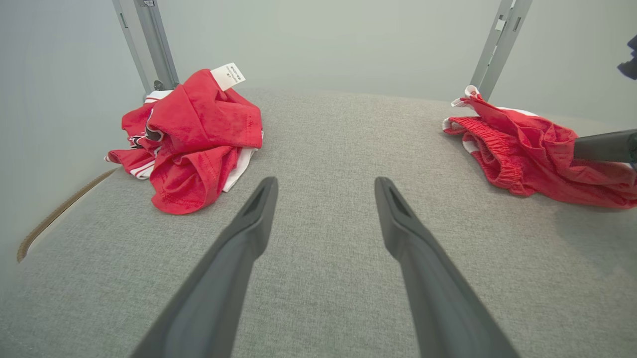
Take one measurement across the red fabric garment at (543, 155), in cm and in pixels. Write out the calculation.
True span ~ 8.0 cm
Edge pixels: (526, 196), (557, 125)
Apparent span = sqrt((557 - 526)**2 + (196 - 125)**2) = 77 px
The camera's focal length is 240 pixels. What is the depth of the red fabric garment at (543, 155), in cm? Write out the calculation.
Distance from the camera = focal length * true span / apparent span = 240 * 8.0 / 77 = 24.9 cm
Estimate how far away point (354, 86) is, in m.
0.78
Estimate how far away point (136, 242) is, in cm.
20.6
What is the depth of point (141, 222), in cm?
22.1
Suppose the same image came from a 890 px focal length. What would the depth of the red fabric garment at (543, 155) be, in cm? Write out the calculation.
Distance from the camera = focal length * true span / apparent span = 890 * 8.0 / 77 = 92.5 cm
